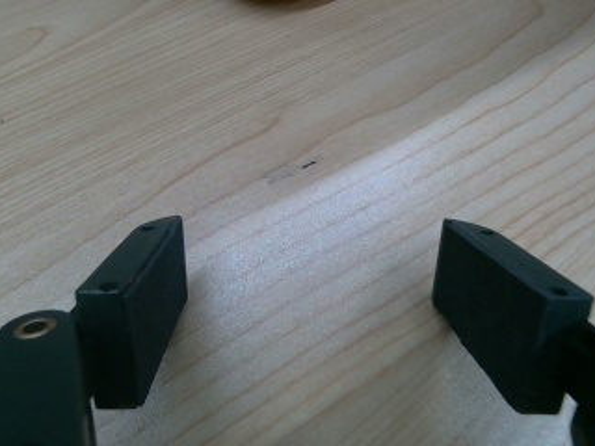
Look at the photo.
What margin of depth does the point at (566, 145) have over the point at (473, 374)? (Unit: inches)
around 1.5 inches
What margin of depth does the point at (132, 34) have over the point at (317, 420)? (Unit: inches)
around 2.4 inches
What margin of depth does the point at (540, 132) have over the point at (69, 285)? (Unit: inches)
around 1.4 inches
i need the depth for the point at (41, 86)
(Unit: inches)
around 5.4 inches
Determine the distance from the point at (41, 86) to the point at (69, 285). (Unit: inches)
around 3.2 inches
